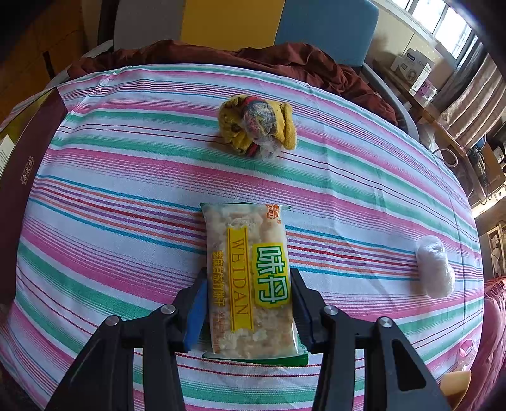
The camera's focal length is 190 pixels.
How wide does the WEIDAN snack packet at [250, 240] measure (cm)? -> Around 5cm across.
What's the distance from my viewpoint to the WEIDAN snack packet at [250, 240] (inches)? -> Its depth is about 4in.
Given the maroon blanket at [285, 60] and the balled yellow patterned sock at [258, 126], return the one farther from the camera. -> The maroon blanket lies farther out.
